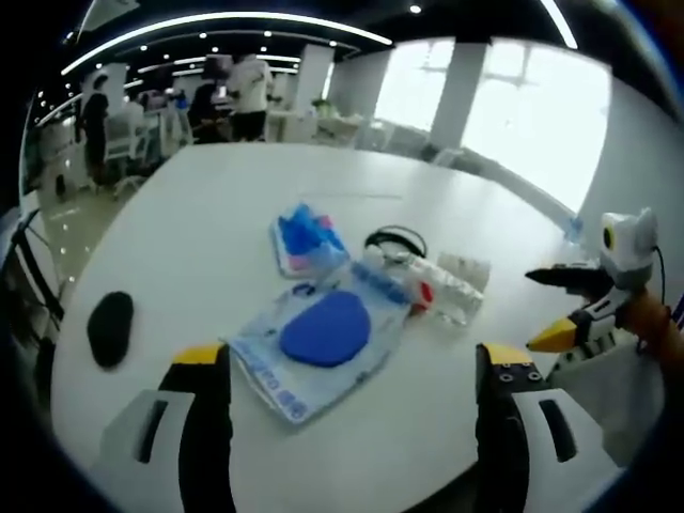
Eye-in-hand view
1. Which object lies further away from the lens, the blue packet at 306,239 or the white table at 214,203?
The white table.
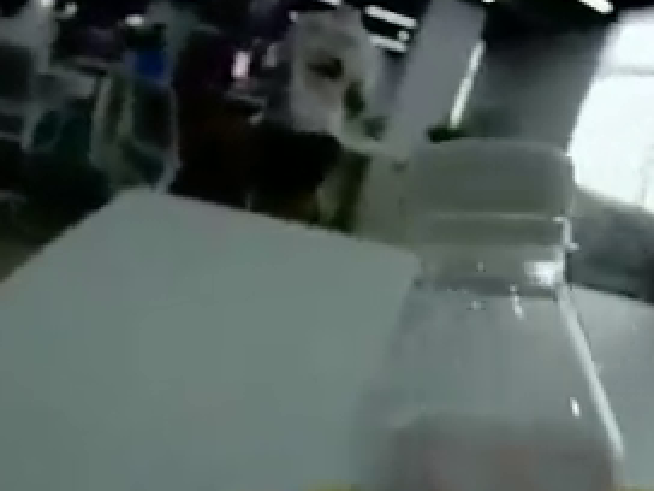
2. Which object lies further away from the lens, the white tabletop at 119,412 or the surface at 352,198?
The surface at 352,198.
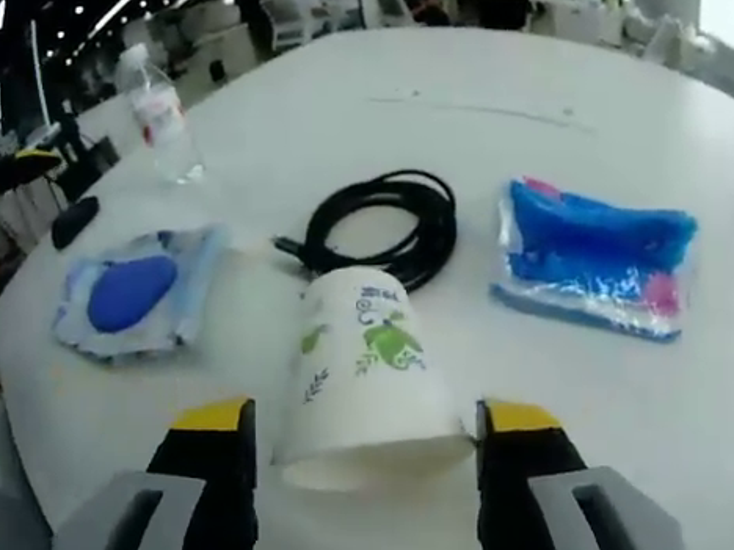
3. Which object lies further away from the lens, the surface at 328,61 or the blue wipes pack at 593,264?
The surface at 328,61.
